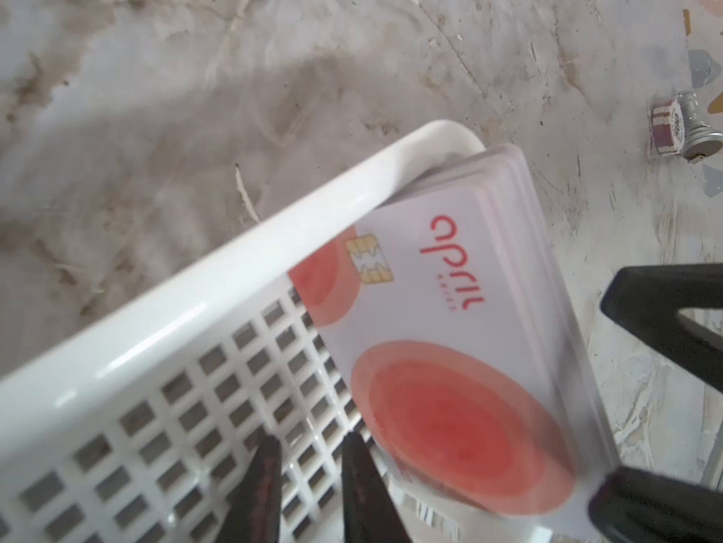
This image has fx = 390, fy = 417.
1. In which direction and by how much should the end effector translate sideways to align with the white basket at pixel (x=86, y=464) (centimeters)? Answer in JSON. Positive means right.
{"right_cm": -4.5}
